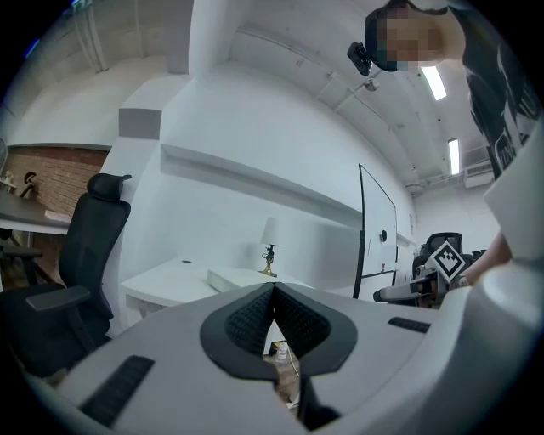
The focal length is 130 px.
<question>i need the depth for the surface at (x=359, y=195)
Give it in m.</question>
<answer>It's about 1.464 m away.</answer>
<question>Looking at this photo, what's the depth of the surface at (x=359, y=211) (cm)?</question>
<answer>Estimated at 141.8 cm.</answer>
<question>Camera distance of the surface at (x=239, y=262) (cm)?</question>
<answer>93.9 cm or so.</answer>
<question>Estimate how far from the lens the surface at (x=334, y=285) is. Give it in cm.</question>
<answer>I'd estimate 128.7 cm.</answer>
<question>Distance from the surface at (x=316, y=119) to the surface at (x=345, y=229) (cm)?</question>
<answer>147.6 cm</answer>
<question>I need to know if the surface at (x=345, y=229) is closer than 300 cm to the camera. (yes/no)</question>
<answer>Yes.</answer>
